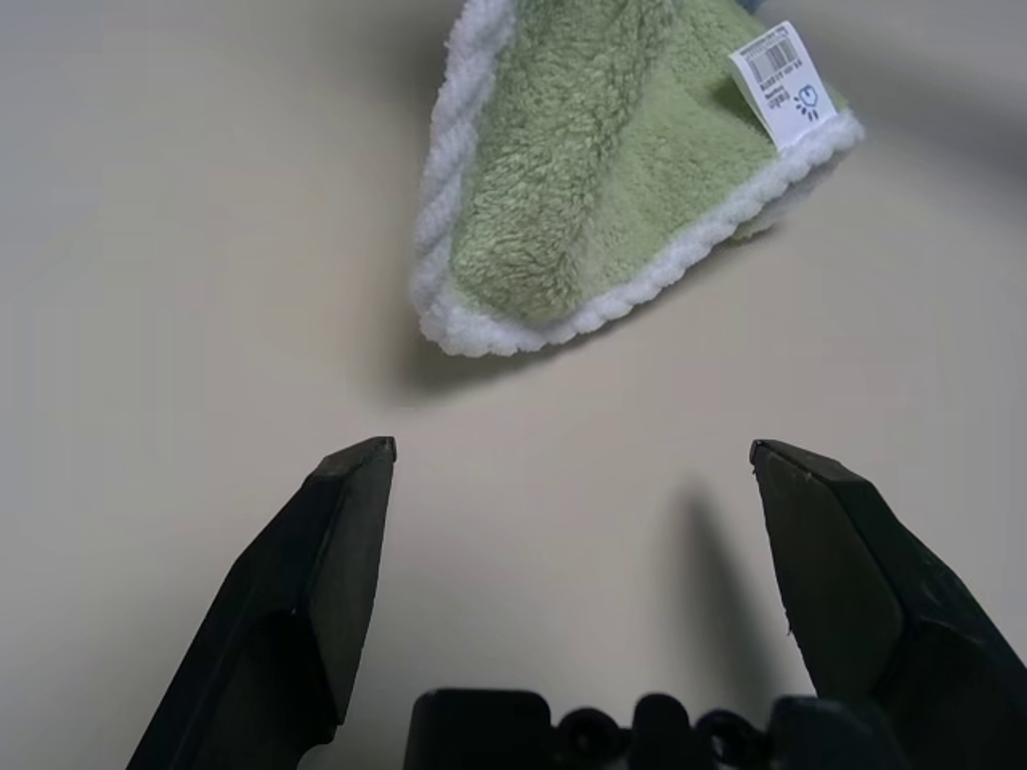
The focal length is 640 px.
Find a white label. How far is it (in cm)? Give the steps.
Position in the image: (779, 81)
Endpoints: (755, 40), (811, 128)
Span in pixels = sqrt((811 - 755)^2 + (128 - 40)^2) = 104 px
Actual span ≈ 2.8 cm
Depth = focal length * actual span / span in pixels = 640 * 2.8 / 104 = 17.2 cm
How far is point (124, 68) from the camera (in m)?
0.208
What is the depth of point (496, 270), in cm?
13.2
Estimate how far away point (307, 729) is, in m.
0.080
